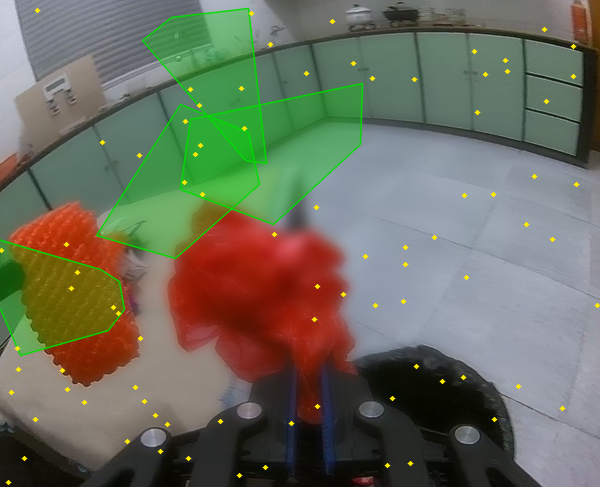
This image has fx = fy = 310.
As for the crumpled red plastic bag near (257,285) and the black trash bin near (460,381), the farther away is the black trash bin.
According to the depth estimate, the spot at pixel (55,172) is 1278 mm from the camera.
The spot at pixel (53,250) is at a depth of 149 mm.
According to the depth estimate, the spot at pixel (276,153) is 2253 mm from the camera.
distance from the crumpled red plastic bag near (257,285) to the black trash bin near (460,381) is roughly 425 mm
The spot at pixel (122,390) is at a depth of 271 mm.
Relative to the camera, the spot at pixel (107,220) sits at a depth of 683 mm.
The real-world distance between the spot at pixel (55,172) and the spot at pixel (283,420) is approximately 1844 mm.
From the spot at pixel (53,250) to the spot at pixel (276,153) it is 2209 mm.
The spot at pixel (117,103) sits 1445 mm from the camera.
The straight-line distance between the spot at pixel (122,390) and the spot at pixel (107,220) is 552 mm.
